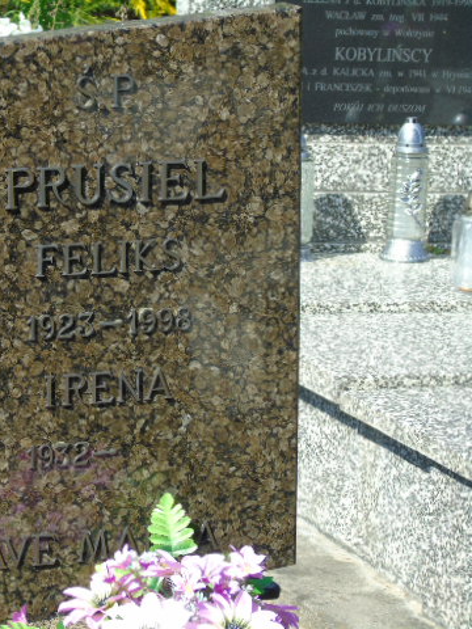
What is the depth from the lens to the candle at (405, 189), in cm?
485.0
